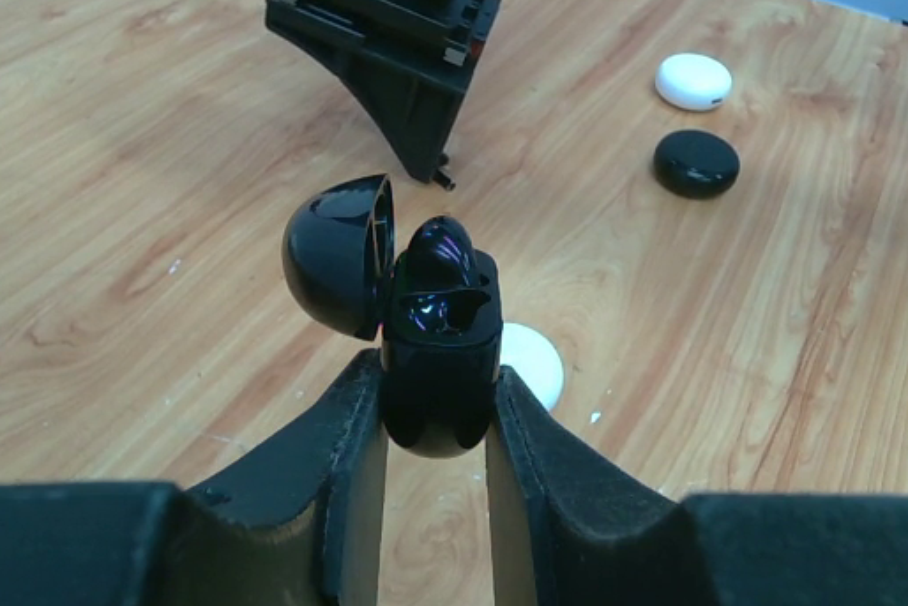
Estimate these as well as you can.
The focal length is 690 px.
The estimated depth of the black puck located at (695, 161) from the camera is 39.4 cm.
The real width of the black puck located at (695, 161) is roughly 4.8 cm.
